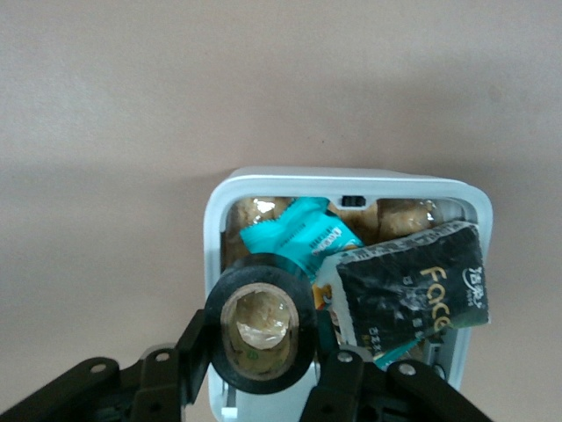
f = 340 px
Give me the width of the black tape roll, please. -> 43 mm
